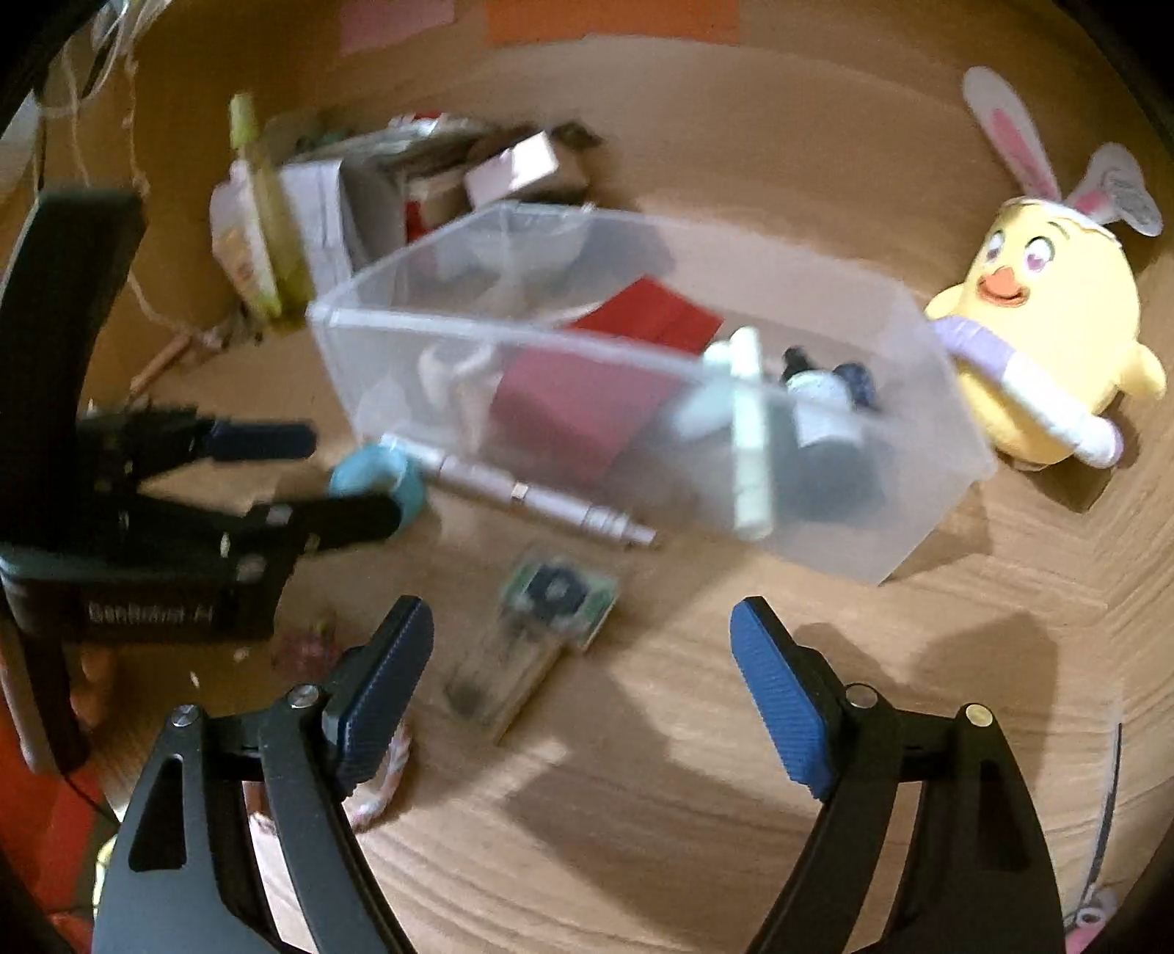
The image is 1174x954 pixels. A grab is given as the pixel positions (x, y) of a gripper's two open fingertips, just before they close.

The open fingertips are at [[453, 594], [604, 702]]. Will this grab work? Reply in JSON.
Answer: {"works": true}

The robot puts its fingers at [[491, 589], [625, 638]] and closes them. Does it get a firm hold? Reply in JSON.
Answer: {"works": true}

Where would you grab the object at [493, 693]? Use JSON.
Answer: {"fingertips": [[474, 591], [614, 673]]}

